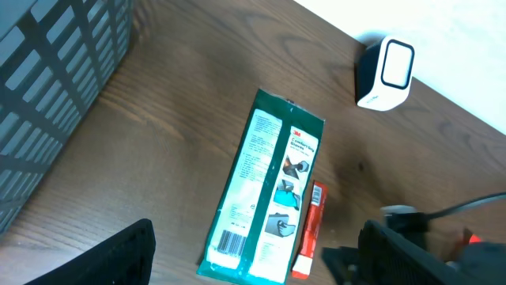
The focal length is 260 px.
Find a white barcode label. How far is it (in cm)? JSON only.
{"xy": [231, 245], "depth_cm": 36.5}
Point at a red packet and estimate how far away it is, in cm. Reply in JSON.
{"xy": [301, 269], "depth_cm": 40.7}
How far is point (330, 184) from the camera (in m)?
0.46
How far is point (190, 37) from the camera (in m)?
0.42
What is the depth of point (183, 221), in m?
0.36
